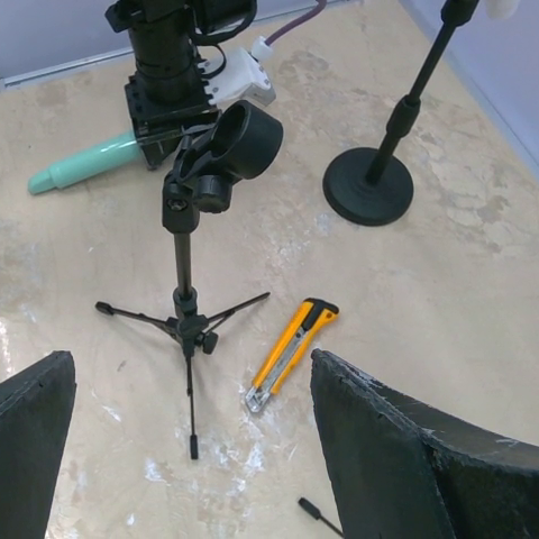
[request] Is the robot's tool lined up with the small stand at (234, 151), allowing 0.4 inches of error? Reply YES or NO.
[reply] NO
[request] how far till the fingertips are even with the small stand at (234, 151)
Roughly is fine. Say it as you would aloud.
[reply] four inches
